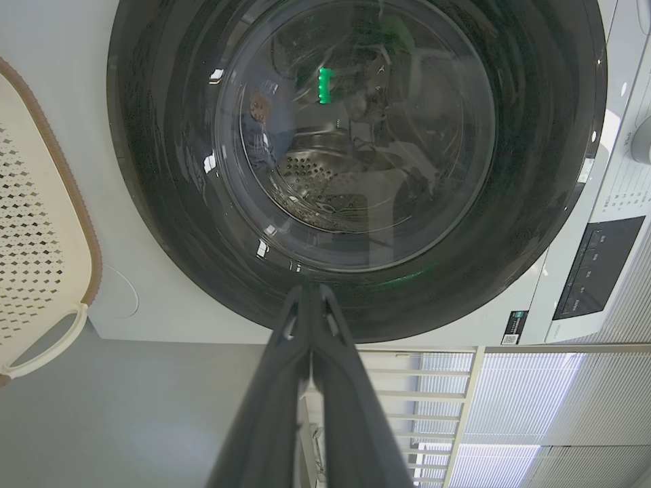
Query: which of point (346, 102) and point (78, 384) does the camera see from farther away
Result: point (78, 384)
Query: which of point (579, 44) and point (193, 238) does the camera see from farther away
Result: point (193, 238)
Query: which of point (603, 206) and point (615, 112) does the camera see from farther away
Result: point (603, 206)
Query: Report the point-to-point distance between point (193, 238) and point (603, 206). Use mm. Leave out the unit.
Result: 453
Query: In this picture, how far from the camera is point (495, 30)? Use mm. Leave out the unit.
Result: 275
